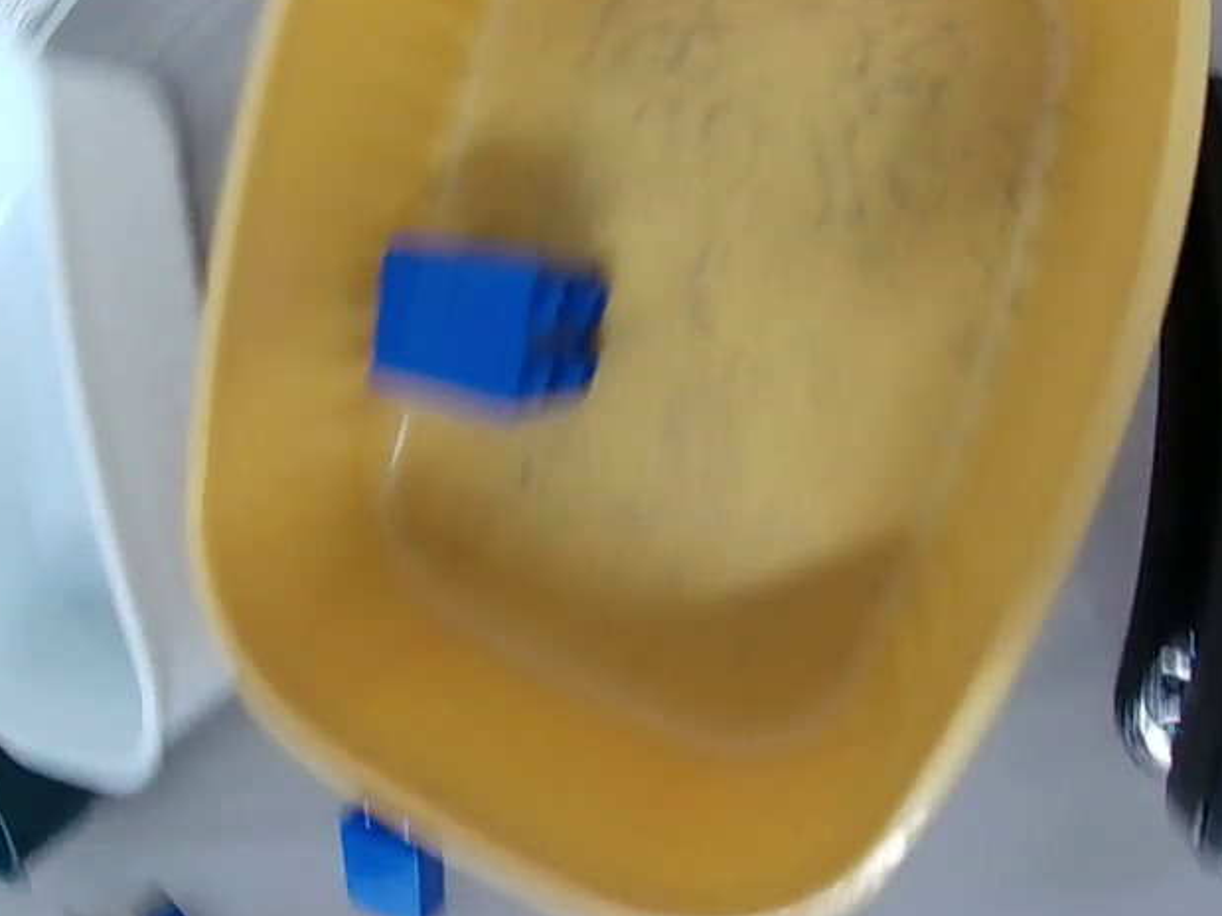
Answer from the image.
Operator: How far does the yellow tray lie from the point of view of this shot? [millimeters]
Robot: 177 mm
Operator: Determine the length of the blue brick. [millimeters]
Robot: 49 mm
